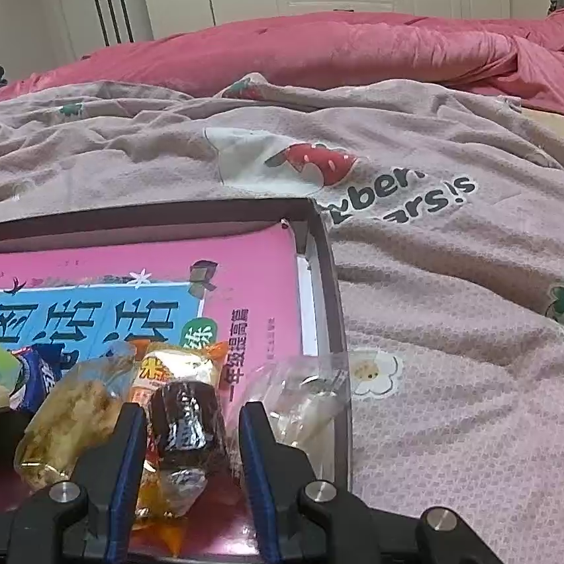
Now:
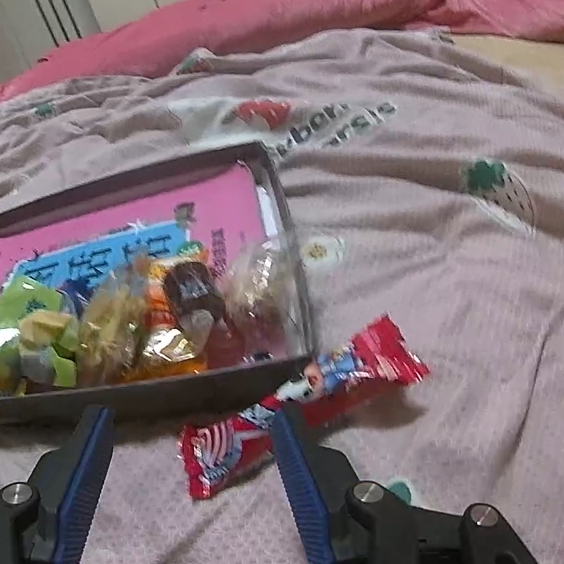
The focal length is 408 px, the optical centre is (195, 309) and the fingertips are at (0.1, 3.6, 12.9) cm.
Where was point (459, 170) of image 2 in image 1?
[549, 286]
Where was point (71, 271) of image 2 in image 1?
[49, 322]
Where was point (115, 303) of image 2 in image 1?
[79, 410]
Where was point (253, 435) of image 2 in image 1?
out of view
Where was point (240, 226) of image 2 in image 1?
[270, 310]
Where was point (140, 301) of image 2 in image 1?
[114, 416]
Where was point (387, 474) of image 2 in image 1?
out of view
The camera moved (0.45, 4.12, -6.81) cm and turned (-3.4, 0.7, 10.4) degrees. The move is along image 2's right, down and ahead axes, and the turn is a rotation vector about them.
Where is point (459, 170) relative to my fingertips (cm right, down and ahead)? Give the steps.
In image 1: (549, 286)
Lens distortion: too large to triangulate
Depth ≈ 23.9 cm
Right of the camera ≈ 19.2 cm
Down from the camera ≈ -10.2 cm
From the fingertips = (right, down, depth) − fingertips = (19.2, -10.2, 23.9) − (0.1, 3.6, 12.9) = (19.1, -13.8, 11.0) cm
Between the fingers? no
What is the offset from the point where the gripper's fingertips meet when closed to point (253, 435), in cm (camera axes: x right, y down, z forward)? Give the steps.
In image 1: out of view, so can't triangulate
Depth ≈ 16.4 cm
Right of the camera ≈ 2.4 cm
Down from the camera ≈ 5.3 cm
From the fingertips = (right, down, depth) − fingertips = (2.4, 5.3, 16.4) − (0.1, 3.6, 12.9) = (2.3, 1.7, 3.5) cm
Between the fingers? no
